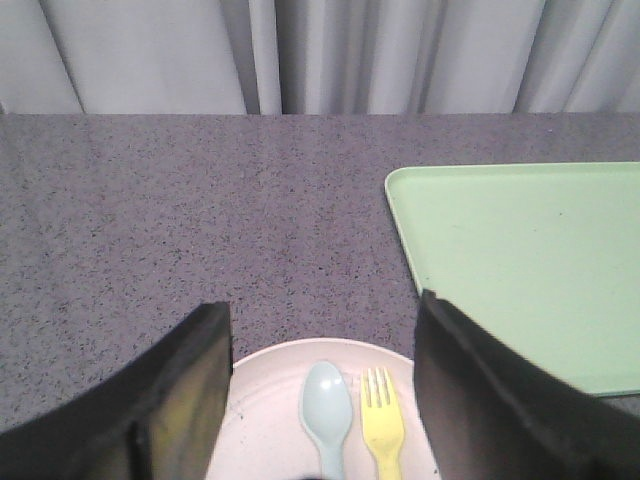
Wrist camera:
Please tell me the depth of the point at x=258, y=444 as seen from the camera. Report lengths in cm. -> 30.5 cm
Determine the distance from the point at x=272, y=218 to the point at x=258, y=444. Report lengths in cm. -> 21.3 cm
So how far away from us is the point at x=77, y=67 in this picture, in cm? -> 56.9 cm
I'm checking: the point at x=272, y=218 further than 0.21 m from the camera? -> yes
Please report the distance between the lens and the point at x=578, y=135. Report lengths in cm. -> 60.9 cm
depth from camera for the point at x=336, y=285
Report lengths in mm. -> 405 mm
